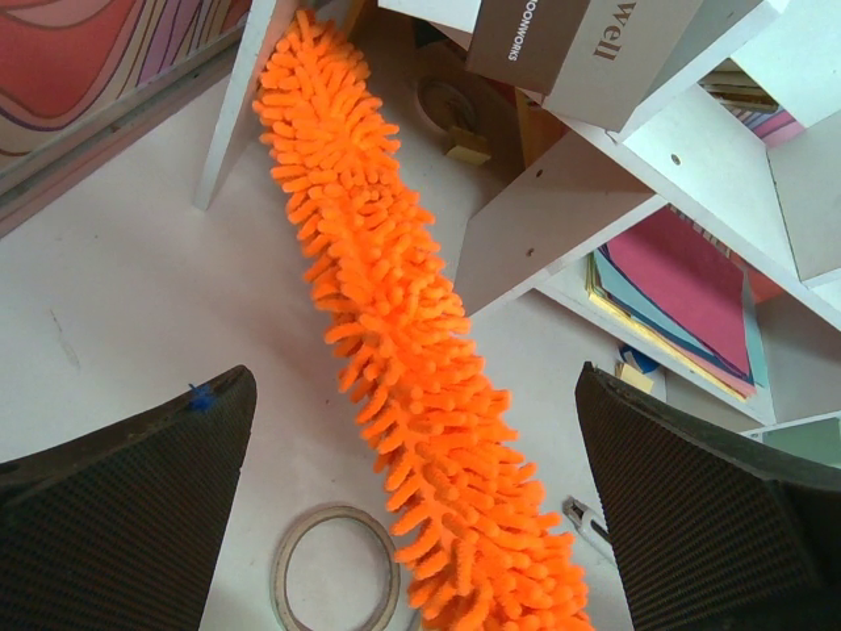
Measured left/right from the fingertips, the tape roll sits 58 mm to the left.
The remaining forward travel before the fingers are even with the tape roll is 46 mm.
